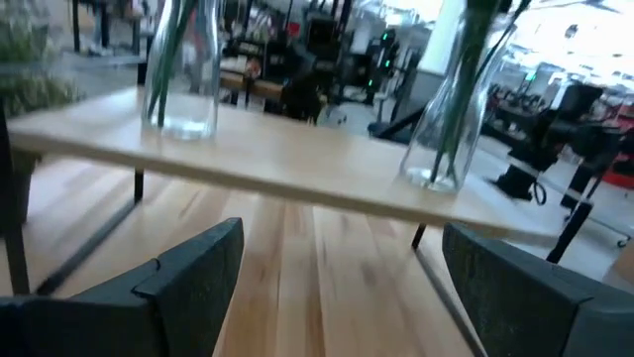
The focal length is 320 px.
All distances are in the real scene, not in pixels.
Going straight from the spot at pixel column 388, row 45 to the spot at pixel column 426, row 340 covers 207.9 cm.
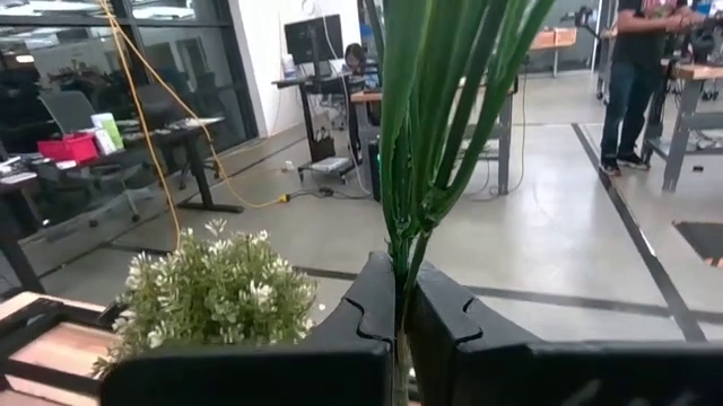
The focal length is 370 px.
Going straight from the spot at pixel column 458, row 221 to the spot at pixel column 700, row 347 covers 263.1 cm.
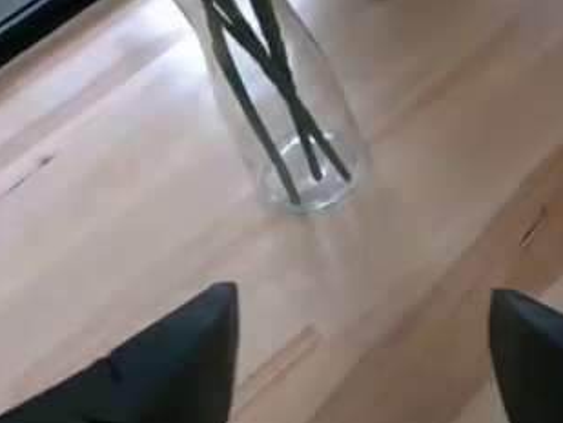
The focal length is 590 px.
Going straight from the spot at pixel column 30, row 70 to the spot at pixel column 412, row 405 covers 33.9 cm.
